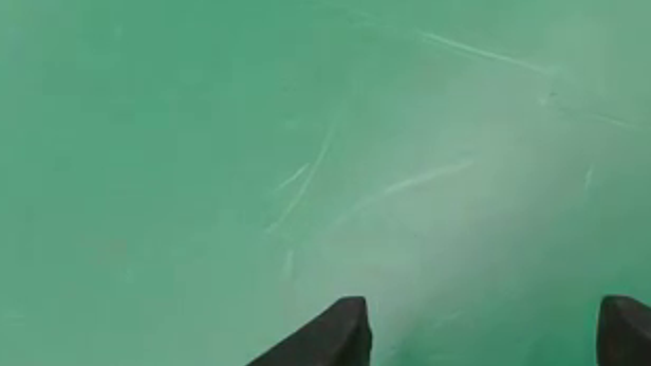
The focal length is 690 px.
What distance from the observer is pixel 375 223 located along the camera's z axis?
14.0 cm

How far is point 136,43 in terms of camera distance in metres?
0.16

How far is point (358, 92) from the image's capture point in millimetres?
147

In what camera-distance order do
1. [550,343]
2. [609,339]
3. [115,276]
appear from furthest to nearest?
[115,276], [550,343], [609,339]

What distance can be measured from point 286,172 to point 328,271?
0.075 ft

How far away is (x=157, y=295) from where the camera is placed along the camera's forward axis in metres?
0.15

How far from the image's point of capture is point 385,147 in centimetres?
14.4

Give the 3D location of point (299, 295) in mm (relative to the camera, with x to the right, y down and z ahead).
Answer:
(-5, 23, 140)

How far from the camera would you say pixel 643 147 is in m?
0.13

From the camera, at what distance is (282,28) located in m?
0.15

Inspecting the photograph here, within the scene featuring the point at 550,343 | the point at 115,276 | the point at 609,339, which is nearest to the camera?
the point at 609,339

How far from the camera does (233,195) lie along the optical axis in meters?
0.15

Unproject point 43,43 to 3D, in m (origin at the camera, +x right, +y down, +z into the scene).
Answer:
(-0.063, -0.031, 0.165)

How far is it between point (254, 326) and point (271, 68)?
5.5 cm

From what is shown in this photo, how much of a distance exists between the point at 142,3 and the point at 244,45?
0.03m

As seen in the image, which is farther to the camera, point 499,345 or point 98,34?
point 98,34

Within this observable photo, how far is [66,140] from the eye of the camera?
0.16 meters

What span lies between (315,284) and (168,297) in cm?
3.1

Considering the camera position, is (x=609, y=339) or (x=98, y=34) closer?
(x=609, y=339)

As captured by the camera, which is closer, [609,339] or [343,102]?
[609,339]

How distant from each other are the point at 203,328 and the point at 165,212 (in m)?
0.03

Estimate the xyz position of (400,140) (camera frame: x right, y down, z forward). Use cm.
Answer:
(1.6, -0.9, 14.3)

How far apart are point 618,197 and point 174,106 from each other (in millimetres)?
96
